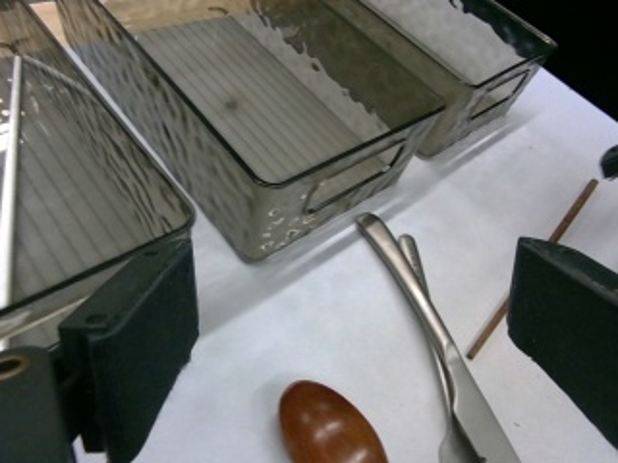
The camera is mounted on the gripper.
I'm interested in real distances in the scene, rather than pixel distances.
**how far point (85, 334) from point (362, 361)**
19.9 centimetres.

**If I'm looking through this camera, how far away is point (186, 26)?**
38.2 centimetres.

**Tell me which of point (85, 334) and point (170, 205) sits nearer to the lens.**
Point (85, 334).

**How far from the camera would you say point (196, 20) is?**
39.0 centimetres.

**How far away from the viewer does point (607, 170) sit?**
27.4 centimetres.

**What is the direct line distance between point (56, 228) and point (170, 205)?**
9.3 centimetres.

**Quick one: depth of point (56, 228)?**
24.3 centimetres.

**How long would a straight line from point (186, 26) to point (196, 20) be?**
1.4 centimetres.

